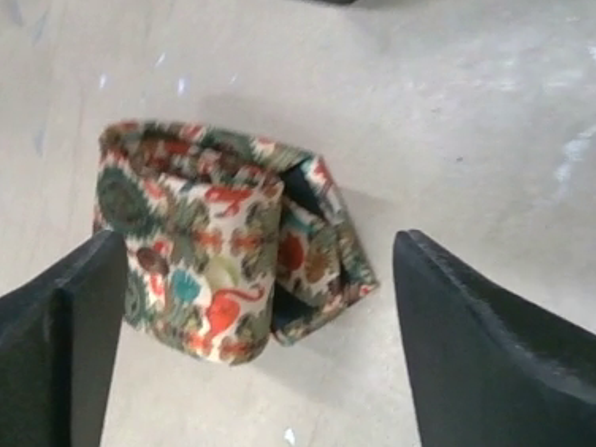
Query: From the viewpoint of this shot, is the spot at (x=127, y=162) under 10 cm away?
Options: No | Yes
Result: No
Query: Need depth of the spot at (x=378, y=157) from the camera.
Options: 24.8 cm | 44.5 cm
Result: 24.8 cm
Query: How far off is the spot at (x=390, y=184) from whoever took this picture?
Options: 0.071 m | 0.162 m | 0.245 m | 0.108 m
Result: 0.245 m
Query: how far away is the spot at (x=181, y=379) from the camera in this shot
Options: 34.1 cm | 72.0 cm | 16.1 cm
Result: 34.1 cm
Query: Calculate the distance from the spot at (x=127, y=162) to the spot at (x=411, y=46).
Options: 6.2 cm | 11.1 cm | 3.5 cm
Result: 11.1 cm
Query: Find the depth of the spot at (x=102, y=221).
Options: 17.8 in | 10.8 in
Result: 10.8 in
